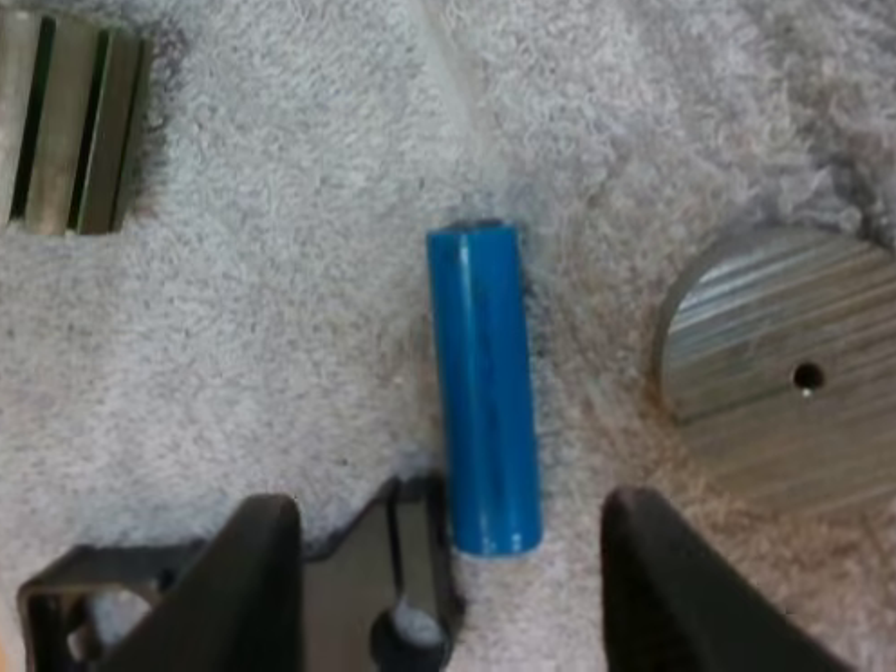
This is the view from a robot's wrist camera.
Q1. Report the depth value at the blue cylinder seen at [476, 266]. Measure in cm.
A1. ~21 cm

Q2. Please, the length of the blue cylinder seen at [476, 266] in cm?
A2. ~7 cm

